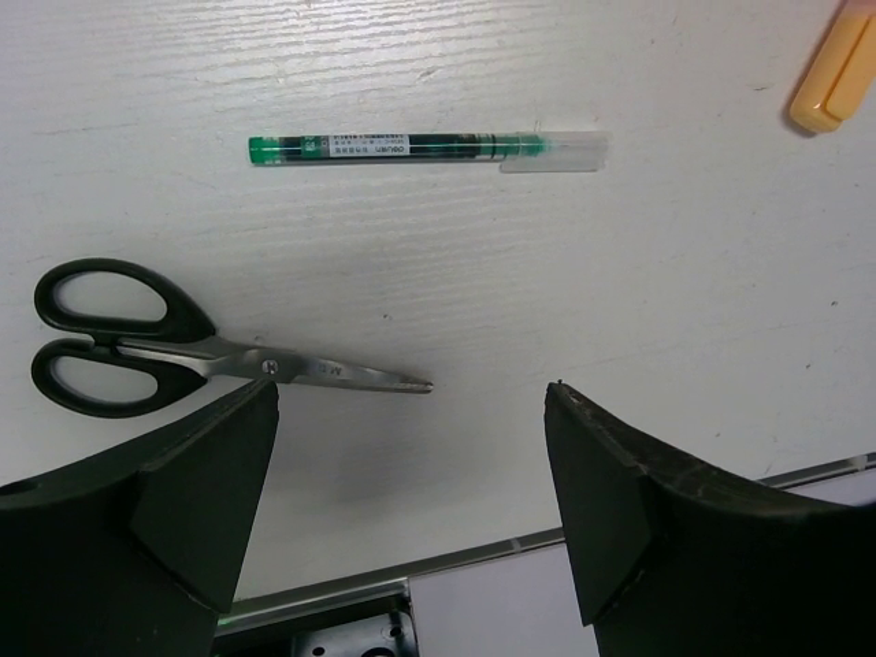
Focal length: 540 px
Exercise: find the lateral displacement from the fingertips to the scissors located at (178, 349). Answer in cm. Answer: Left by 9.4 cm
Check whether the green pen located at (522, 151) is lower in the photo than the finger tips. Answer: No
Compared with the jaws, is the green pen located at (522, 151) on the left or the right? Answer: Right
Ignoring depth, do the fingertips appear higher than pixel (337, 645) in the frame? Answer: Yes
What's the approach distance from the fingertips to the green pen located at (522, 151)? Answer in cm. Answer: 10.9 cm
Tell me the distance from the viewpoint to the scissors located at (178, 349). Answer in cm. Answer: 21.2 cm
